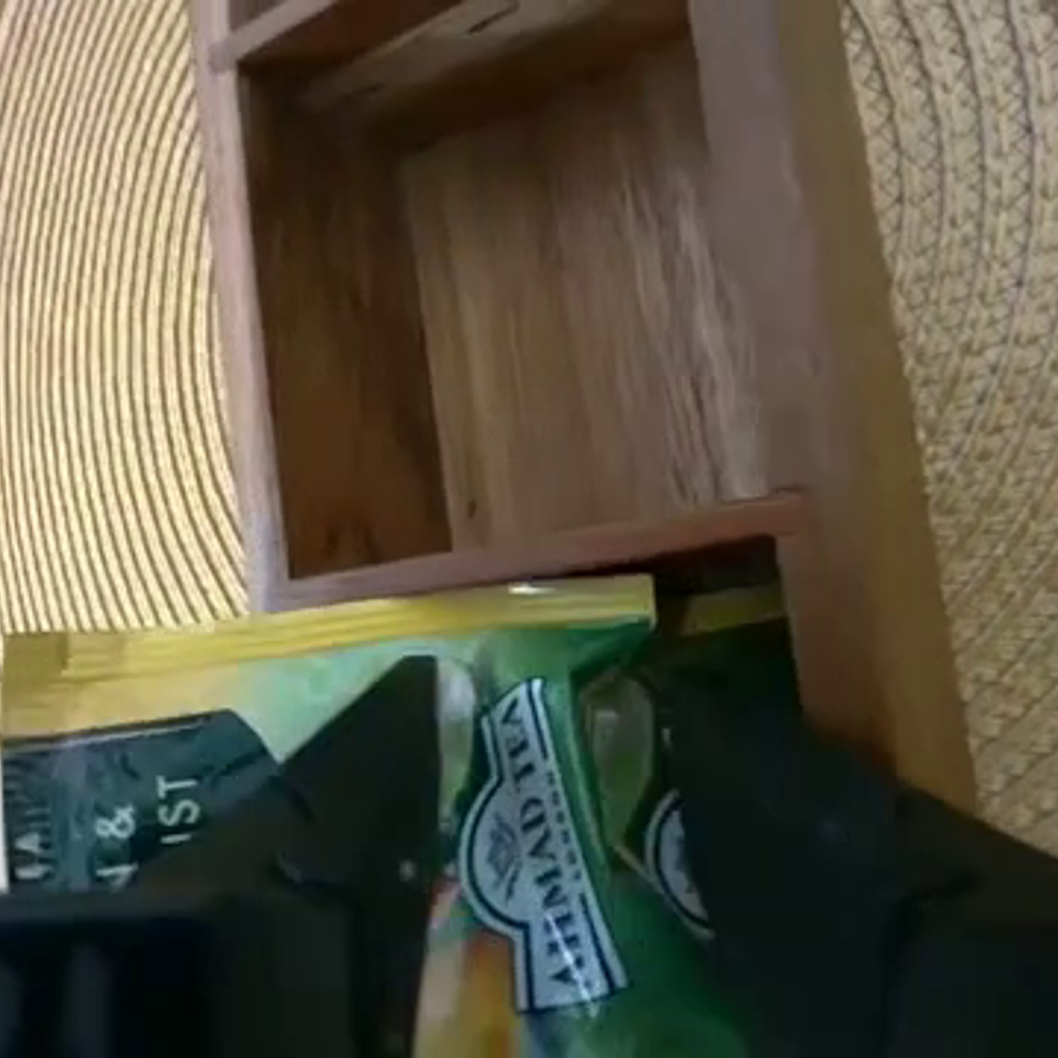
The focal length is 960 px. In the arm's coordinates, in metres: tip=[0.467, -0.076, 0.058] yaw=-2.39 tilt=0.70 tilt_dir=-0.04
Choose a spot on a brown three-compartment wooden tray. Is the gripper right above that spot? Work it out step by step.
Brown three-compartment wooden tray: at (568, 368)
Spot straight below the gripper: (569, 703)
Error right in the image ~ -0.014 m
Error up in the image ~ 0.050 m
Image right, in the arm's axes = (cos(yaw), sin(yaw)) = (cos(-2.39), sin(-2.39)) = (-0.731, -0.683)
Image up, in the arm's axes = (-sin(yaw), cos(yaw)) = (0.683, -0.731)
Move = error right * image right + error up * image up = -0.014 * (-0.731, -0.683) + 0.050 * (0.683, -0.731) = (0.044, -0.027) m
New position = tip + move = (0.467, -0.076) + (0.044, -0.027) = (0.511, -0.103) m
Distance to move = sqrt(0.044**2 + (-0.027)**2) = 0.052 m
Lined up (within 0.02 m)? 0.052 >= 0.02, so no
